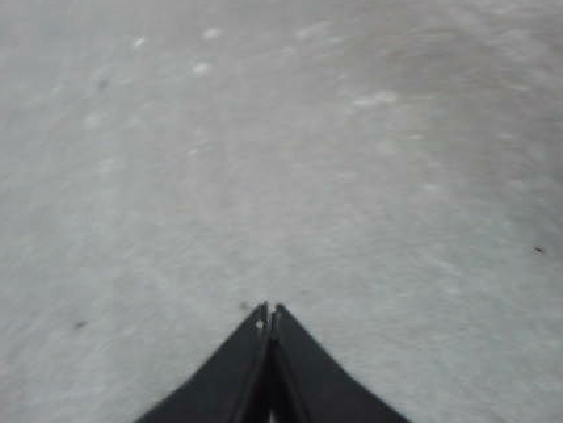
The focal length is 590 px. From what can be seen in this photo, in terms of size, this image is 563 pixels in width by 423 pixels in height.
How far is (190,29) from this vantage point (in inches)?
20.91

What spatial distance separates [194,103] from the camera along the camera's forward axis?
0.422 m

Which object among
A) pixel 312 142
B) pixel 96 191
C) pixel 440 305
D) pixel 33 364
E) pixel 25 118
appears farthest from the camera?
pixel 25 118

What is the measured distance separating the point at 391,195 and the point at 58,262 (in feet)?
0.586

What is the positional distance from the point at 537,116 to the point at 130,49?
0.322 meters

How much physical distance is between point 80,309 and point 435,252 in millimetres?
169

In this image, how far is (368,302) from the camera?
0.879 ft

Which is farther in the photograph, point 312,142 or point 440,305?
point 312,142

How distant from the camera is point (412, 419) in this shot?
222mm

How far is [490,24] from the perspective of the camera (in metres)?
0.516

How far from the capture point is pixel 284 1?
1.898 ft

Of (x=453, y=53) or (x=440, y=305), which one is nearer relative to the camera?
(x=440, y=305)

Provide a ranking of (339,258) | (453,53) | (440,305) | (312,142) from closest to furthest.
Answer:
1. (440,305)
2. (339,258)
3. (312,142)
4. (453,53)

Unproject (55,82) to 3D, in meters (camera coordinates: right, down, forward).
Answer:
(-0.173, -0.099, 0.453)

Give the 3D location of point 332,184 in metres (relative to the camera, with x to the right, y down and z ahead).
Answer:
(0.029, -0.015, 0.340)

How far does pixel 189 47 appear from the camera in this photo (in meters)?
0.499

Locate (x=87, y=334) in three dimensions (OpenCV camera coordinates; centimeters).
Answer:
(-8.4, 5.3, 25.8)

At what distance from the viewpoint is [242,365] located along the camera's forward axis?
0.101m

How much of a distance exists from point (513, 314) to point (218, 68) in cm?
29.7

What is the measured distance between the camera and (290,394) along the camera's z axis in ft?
0.309

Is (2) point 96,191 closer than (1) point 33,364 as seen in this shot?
No

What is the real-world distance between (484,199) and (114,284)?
198 mm

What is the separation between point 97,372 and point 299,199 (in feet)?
0.465
